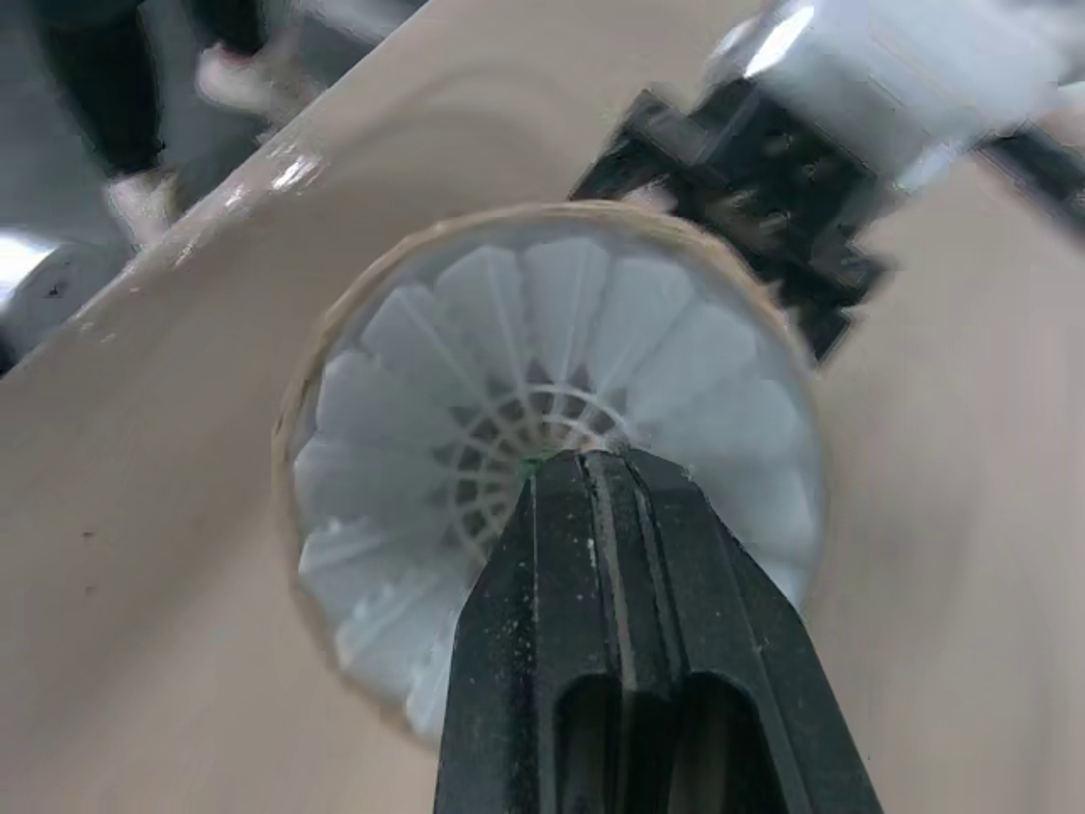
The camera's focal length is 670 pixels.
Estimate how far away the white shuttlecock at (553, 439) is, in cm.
10.3
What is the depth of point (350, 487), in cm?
10.3
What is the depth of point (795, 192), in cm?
15.2
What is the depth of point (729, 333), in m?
0.10
